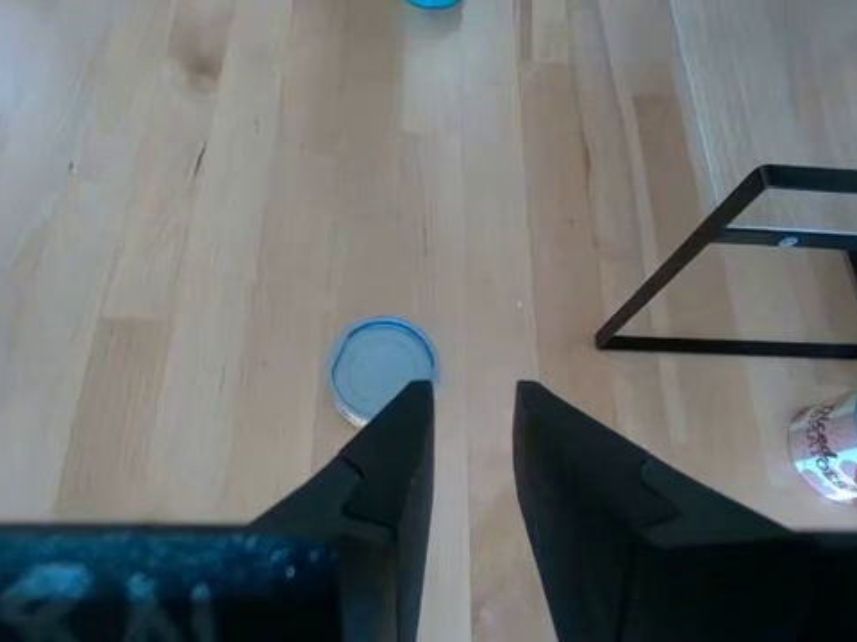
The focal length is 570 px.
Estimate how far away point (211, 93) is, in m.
0.44
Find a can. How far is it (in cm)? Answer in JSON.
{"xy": [381, 364], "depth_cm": 33.7}
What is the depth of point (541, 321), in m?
0.39
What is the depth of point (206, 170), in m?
0.41
